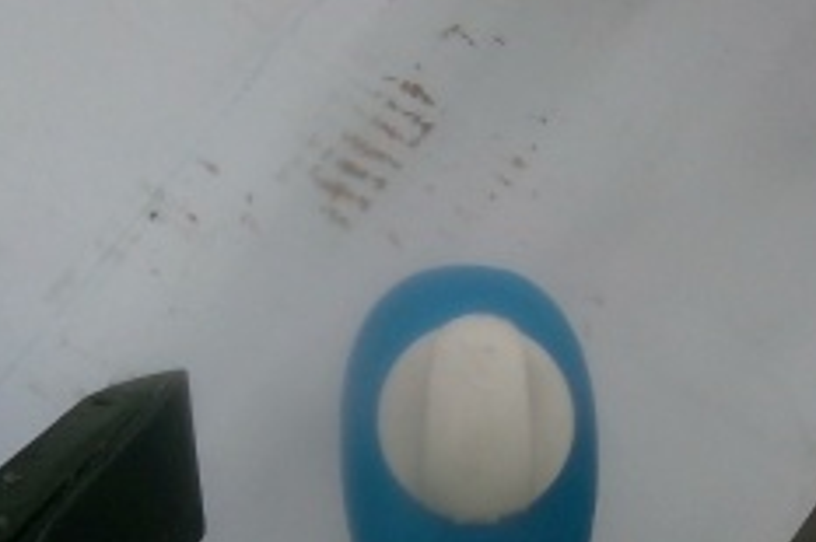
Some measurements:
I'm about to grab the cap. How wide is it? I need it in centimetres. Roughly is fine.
3
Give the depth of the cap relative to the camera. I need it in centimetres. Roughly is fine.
12
